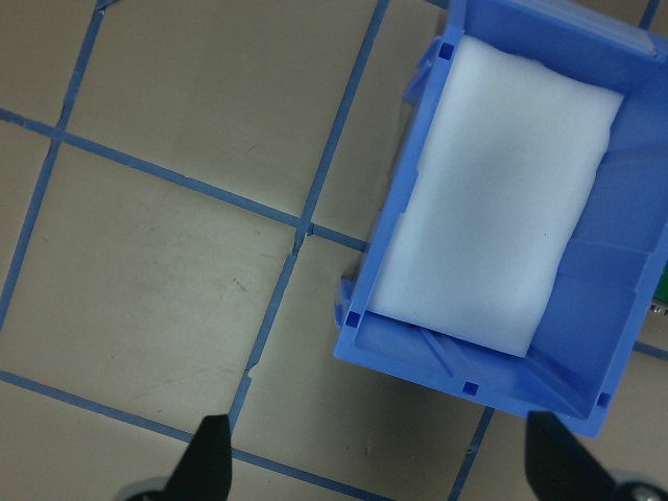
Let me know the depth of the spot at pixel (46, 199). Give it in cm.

44.8

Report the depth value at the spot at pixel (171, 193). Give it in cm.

45.1

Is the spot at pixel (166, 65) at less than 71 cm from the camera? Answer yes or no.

Yes

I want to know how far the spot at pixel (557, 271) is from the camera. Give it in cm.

43.5

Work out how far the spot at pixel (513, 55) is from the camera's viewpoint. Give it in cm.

41.7

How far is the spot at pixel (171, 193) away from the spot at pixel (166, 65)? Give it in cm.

11.7

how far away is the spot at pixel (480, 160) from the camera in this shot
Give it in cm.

42.3

